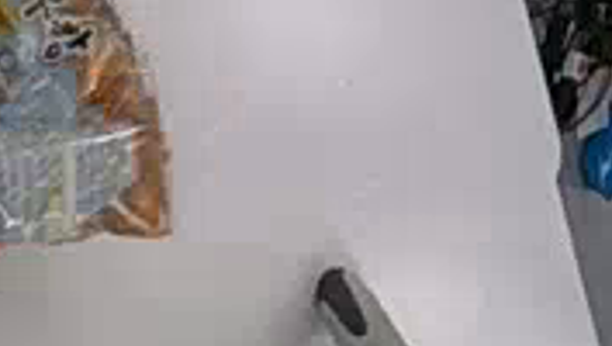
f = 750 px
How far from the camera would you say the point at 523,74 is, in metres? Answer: about 0.609 m
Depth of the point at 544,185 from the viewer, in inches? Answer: about 27.4 in
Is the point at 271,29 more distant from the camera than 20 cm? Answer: yes
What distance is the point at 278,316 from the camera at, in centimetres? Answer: about 45.1 cm
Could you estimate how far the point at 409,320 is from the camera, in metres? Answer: about 0.568 m
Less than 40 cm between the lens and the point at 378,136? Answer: no
